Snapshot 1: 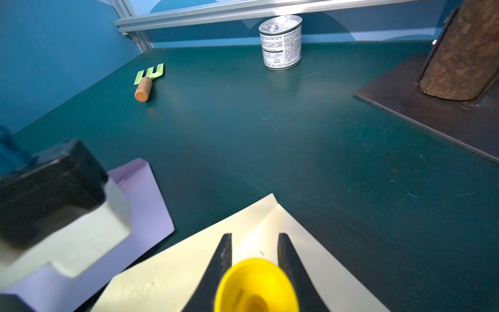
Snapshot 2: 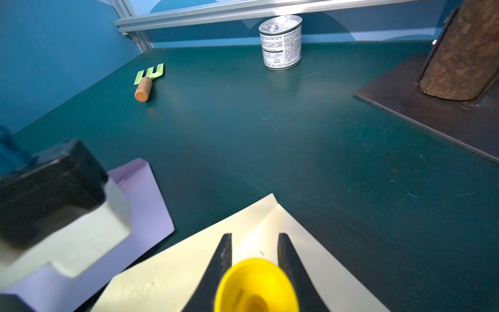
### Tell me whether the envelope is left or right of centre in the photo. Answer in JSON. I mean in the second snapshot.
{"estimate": "left"}

